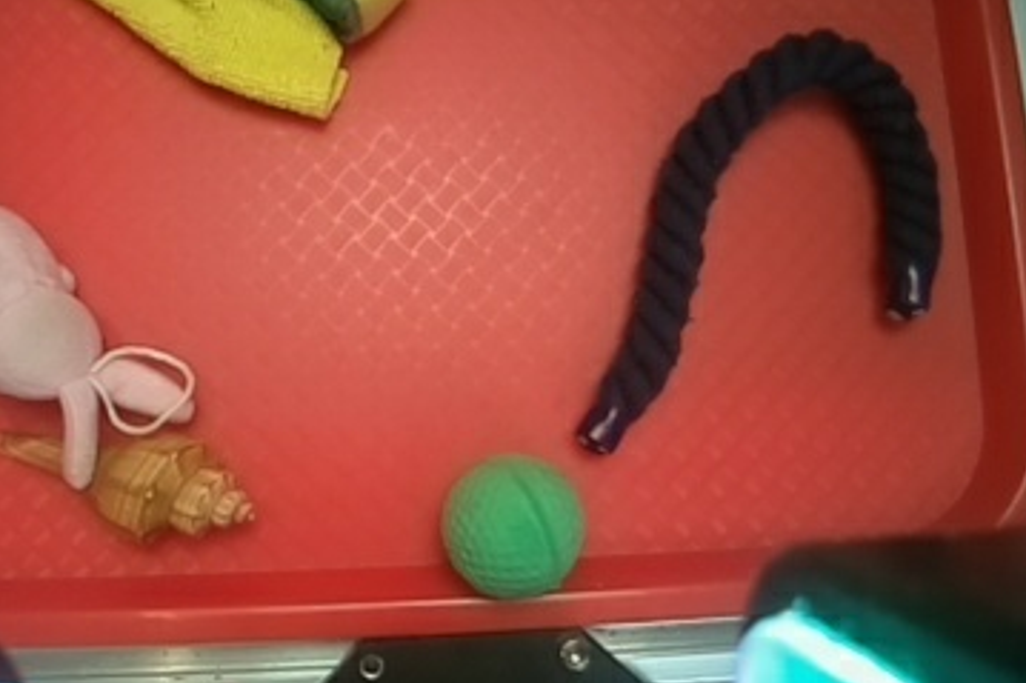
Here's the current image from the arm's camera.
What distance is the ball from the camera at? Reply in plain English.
Roughly 26.7 cm from the viewpoint.

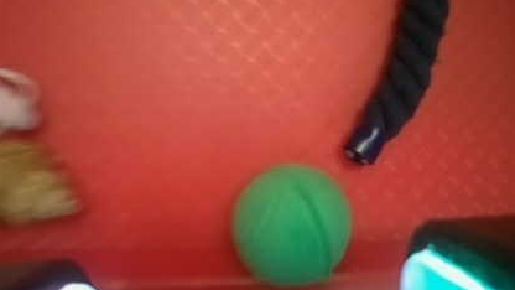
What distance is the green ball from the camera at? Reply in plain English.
Roughly 13.5 cm from the viewpoint.

